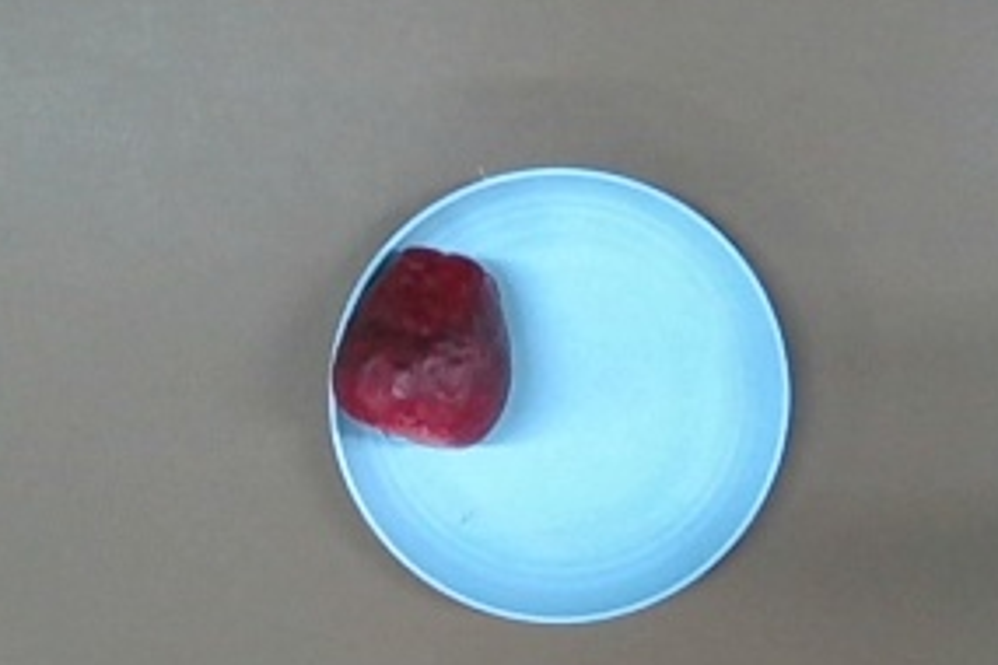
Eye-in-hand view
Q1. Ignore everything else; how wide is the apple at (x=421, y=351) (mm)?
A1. About 63 millimeters

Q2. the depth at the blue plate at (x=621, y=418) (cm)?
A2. About 60.9 centimeters

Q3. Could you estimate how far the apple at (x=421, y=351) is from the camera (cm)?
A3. About 51.7 centimeters

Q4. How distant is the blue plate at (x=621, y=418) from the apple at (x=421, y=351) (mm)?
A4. About 122 millimeters

